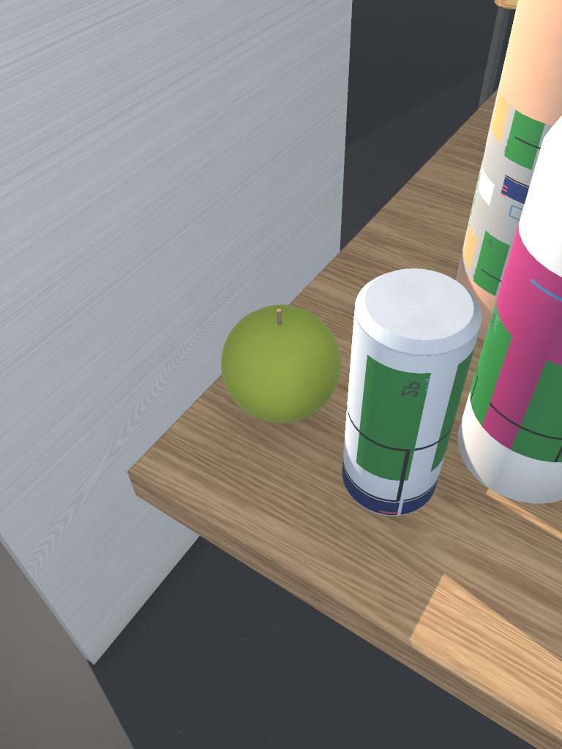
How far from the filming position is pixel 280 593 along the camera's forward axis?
1145 millimetres

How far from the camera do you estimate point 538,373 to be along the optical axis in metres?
0.291

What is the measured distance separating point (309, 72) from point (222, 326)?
0.379 metres

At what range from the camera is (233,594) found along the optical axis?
1.147 m

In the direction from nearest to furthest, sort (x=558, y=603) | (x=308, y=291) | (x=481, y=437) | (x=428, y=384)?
(x=428, y=384), (x=558, y=603), (x=481, y=437), (x=308, y=291)

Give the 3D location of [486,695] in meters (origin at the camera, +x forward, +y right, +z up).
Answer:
(0.296, 0.094, -0.147)

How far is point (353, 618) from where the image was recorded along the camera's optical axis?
32.7cm

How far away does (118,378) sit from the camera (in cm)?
81.3

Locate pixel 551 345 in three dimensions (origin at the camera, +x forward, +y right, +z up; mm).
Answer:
(277, 116, 12)

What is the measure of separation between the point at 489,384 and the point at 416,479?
6.0 centimetres

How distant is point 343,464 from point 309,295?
164 millimetres

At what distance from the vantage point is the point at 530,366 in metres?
0.292

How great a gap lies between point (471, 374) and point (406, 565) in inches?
5.68

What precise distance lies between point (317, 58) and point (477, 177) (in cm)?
43.5

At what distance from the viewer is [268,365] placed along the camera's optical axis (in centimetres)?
35.3

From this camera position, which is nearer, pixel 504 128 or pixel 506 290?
pixel 506 290

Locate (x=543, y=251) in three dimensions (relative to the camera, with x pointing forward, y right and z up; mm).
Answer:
(257, 104, 49)

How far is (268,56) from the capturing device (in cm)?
80.6

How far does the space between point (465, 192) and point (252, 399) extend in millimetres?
319

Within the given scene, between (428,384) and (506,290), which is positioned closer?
(428,384)

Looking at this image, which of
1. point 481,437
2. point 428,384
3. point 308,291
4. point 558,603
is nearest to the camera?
point 428,384

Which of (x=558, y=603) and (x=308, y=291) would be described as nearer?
(x=558, y=603)

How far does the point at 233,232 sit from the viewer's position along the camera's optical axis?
2.956 feet
